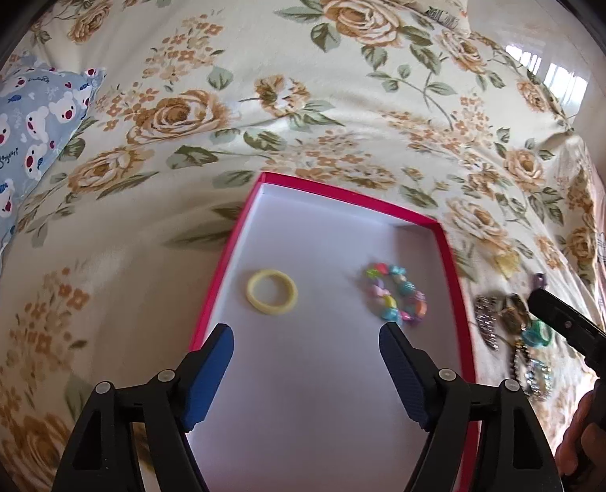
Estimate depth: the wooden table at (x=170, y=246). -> This image doesn't seem to have a wooden table in it.
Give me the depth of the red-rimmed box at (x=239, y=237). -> The red-rimmed box at (x=239, y=237) sits about 7.9 inches away.
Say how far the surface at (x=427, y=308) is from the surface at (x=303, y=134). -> I'd say 13.0 inches.
